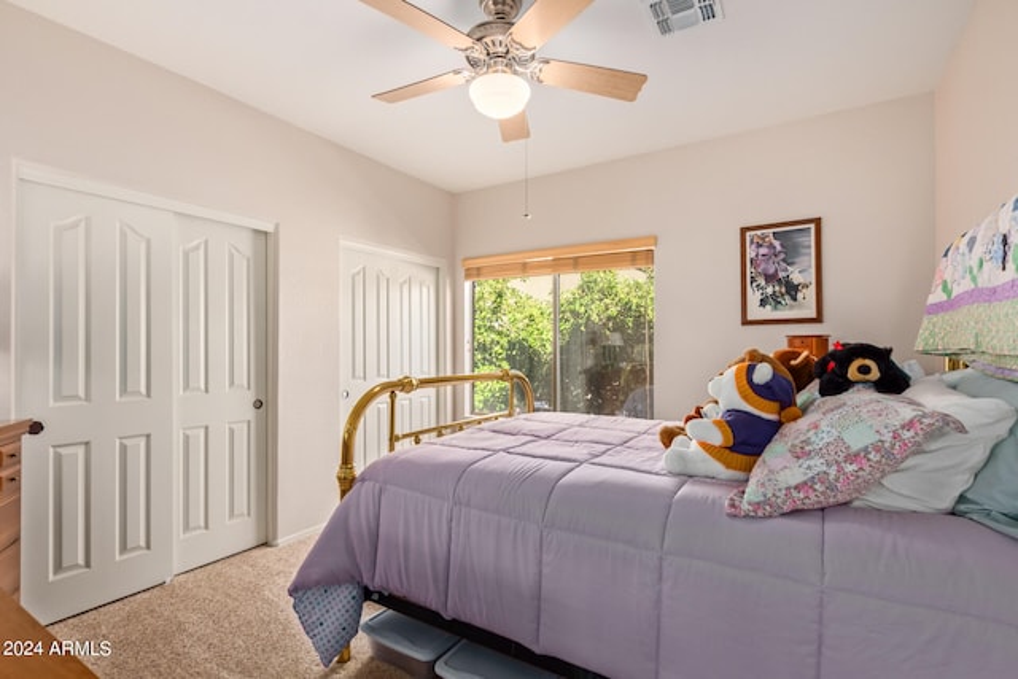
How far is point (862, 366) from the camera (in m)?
1.65
